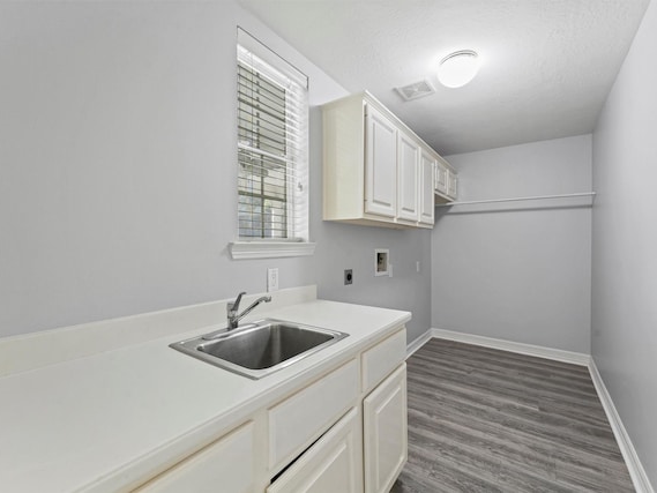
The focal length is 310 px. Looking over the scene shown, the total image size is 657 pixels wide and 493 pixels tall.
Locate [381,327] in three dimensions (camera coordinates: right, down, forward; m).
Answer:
(0.23, 0.35, 1.33)

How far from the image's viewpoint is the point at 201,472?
622 millimetres

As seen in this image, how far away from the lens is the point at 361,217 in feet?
6.28

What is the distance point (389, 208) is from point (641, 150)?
1.35 m

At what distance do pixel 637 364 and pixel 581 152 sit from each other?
2.48m

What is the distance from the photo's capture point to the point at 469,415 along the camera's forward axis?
2213mm

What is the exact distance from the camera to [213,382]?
2.66ft

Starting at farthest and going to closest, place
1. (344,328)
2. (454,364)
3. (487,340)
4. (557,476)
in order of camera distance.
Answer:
(487,340)
(454,364)
(557,476)
(344,328)

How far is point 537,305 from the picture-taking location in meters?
3.47

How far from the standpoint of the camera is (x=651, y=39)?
1474 millimetres

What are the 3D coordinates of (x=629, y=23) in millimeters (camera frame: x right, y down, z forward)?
(1587, -1174, 1635)

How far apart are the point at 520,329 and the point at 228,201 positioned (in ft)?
11.8

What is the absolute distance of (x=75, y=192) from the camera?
3.22 feet

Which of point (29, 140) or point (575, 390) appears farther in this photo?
point (575, 390)

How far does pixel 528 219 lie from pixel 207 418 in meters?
3.90

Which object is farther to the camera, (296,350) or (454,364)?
(454,364)

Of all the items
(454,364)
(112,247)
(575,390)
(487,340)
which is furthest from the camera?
(487,340)

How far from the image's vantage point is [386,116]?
2.12 m

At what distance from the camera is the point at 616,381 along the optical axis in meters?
2.13

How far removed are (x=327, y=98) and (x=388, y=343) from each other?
1.65 meters

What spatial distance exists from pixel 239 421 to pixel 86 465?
29 cm

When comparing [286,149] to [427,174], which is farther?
[427,174]

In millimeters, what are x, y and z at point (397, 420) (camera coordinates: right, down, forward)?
(335, 843, 1487)
